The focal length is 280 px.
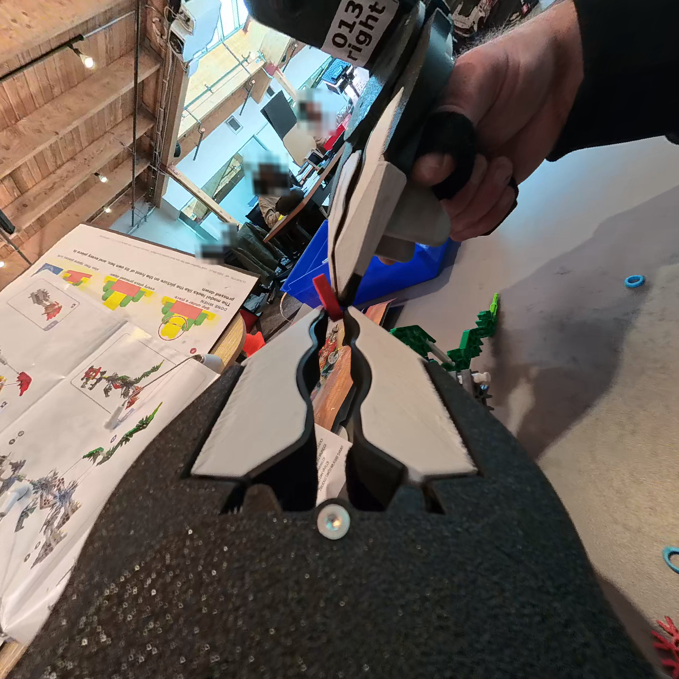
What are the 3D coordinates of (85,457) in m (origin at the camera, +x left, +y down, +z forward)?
(0.210, 0.097, 0.235)

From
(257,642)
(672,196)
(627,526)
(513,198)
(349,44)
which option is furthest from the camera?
(672,196)

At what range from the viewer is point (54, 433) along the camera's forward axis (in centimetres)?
24.7

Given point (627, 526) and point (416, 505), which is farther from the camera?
point (627, 526)

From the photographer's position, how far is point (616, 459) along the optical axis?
0.158 m

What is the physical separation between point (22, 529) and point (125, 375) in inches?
4.95

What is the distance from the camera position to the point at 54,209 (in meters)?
4.981

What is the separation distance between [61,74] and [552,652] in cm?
562.6

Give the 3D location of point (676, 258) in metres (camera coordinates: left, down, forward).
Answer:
(-0.229, -0.055, 0.193)

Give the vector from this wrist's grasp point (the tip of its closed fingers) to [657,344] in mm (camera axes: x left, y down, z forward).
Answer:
(-194, 19, 22)

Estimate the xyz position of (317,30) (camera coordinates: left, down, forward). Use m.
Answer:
(0.012, -0.175, 0.161)

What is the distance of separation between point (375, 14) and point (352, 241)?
133mm

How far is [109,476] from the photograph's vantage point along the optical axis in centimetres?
20.9

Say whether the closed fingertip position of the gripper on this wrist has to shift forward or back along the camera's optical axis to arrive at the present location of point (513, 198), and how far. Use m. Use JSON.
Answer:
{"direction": "forward", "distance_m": 0.043}

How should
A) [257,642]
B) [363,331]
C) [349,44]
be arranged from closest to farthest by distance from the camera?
[257,642] < [363,331] < [349,44]

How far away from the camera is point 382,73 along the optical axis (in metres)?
0.157

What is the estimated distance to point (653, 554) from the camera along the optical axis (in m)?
0.131

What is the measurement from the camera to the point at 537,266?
0.274 metres

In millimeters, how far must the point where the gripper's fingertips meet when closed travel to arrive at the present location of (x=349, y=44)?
161

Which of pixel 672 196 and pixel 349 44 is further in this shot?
pixel 672 196

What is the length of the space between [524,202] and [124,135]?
272.00 inches

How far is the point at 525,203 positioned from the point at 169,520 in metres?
0.429

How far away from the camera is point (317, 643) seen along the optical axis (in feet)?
0.127

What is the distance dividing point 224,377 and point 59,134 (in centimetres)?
545.5

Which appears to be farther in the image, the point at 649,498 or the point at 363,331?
the point at 649,498

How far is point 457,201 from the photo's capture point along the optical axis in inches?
7.13

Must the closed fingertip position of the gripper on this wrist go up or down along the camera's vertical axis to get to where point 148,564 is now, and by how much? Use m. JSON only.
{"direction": "down", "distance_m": 0.052}
